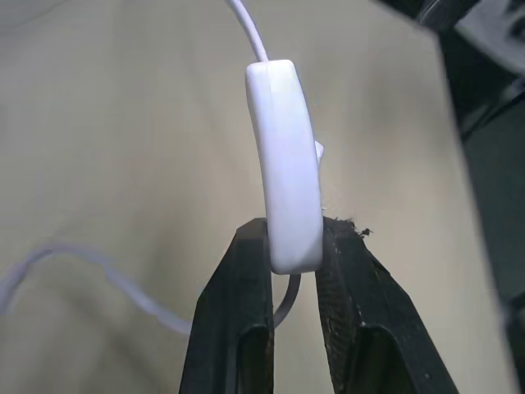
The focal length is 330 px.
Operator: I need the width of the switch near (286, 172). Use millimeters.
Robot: About 14mm, judging by the image.
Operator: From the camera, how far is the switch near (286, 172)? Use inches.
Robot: Estimated at 3.2in.
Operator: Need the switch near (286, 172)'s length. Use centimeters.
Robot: My estimate is 5.5cm.
